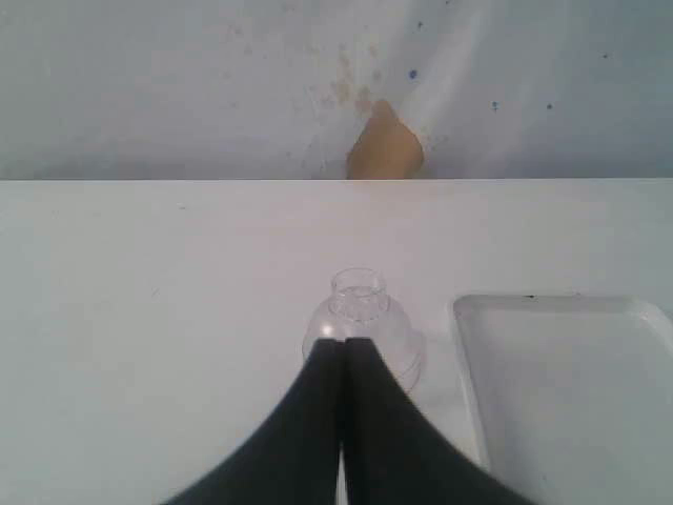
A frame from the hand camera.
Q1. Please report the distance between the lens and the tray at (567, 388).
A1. Maybe 37.3cm.

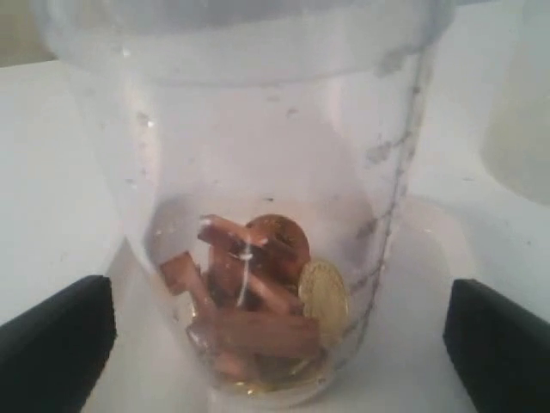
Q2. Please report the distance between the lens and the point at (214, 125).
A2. Maybe 33.9cm.

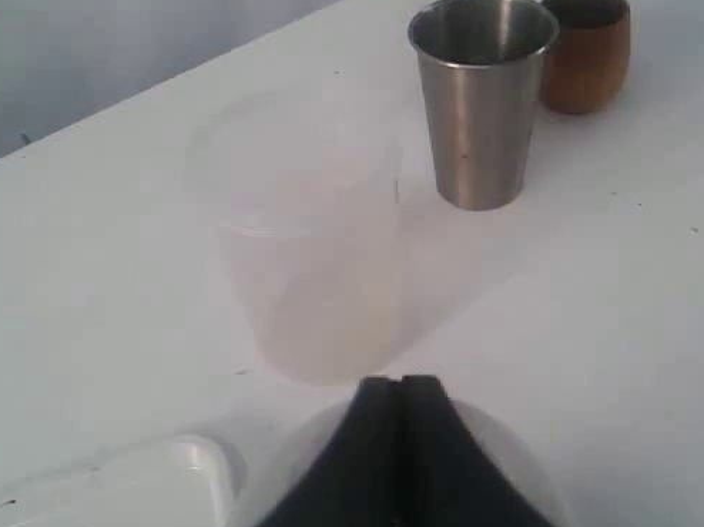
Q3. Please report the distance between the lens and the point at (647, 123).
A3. Maybe 52.7cm.

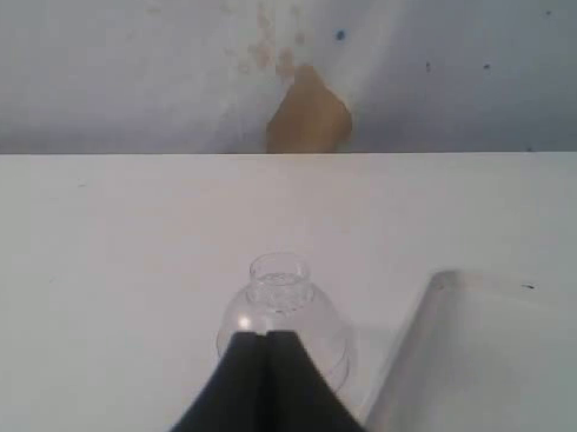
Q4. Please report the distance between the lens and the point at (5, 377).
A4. Maybe 38.5cm.

